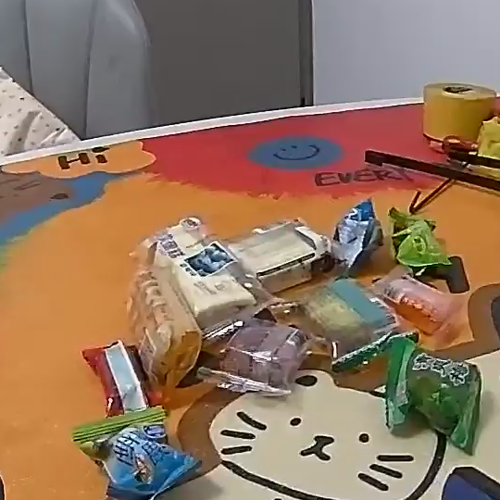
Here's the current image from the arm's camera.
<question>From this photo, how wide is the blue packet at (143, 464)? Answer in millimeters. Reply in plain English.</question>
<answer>A grasp on the blue packet at (143, 464) requires a jaw opening of about 38 mm.</answer>
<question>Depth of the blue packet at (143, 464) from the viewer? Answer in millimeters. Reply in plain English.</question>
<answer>The camera is separated from the blue packet at (143, 464) by 317 mm.</answer>
